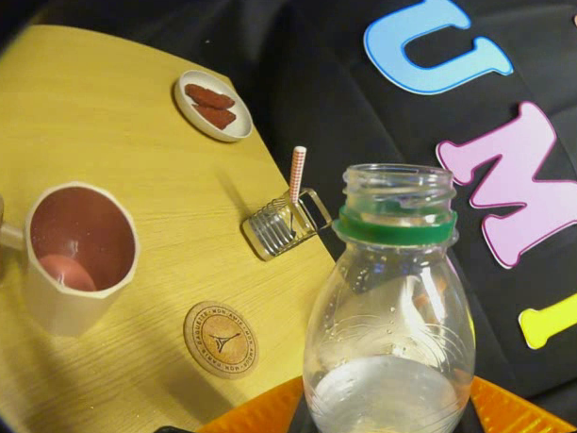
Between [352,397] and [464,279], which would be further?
[464,279]

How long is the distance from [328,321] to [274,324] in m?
0.34

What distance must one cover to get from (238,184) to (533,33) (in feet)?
2.77

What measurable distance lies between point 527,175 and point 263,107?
693 mm

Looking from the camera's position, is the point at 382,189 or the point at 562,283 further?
the point at 562,283

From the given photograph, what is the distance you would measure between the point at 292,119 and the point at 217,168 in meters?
0.30

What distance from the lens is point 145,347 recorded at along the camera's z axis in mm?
241

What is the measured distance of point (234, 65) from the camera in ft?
2.74

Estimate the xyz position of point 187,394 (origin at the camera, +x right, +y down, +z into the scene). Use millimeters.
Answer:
(-111, 178, 233)

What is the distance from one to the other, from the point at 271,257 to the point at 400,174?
40.2cm

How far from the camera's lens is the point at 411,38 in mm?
616

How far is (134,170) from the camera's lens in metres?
0.38

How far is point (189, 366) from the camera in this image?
0.846ft

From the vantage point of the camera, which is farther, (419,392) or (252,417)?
(252,417)

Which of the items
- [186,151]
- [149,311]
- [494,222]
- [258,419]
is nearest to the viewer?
[258,419]

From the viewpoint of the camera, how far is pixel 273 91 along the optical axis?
30.67 inches

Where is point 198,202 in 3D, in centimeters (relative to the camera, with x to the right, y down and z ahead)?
(-13.7, -2.6, 45.2)

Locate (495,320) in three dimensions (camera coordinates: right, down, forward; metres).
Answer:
(0.497, 0.294, 0.594)

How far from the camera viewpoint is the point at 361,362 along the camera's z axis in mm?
75

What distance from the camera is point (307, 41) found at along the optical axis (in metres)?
0.73

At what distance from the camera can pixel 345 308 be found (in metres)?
0.08

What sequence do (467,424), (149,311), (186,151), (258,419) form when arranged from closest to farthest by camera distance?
(467,424)
(258,419)
(149,311)
(186,151)

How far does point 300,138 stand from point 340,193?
7.59 inches
